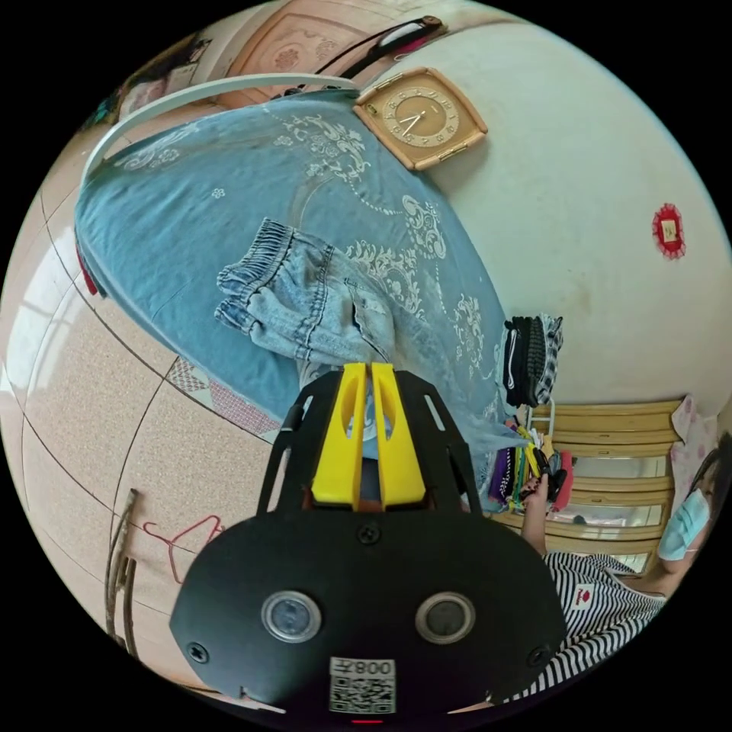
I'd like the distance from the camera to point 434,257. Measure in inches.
26.4 inches

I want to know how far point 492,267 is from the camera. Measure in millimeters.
996 millimeters

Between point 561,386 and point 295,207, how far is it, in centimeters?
223.4 centimeters

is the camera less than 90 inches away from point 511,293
yes

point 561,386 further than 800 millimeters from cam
yes

